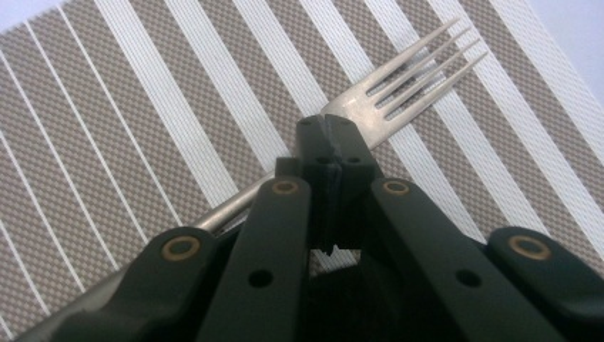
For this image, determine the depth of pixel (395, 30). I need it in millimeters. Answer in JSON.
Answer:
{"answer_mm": 122}
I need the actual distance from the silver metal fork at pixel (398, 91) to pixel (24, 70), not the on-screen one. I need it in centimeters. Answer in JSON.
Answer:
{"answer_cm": 13.7}
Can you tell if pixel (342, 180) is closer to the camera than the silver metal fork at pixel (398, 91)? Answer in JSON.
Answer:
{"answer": true}
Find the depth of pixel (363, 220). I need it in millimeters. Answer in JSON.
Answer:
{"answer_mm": 89}
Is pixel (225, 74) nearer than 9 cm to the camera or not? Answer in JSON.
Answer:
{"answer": false}
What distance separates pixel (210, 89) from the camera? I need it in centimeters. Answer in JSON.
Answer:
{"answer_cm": 11.4}
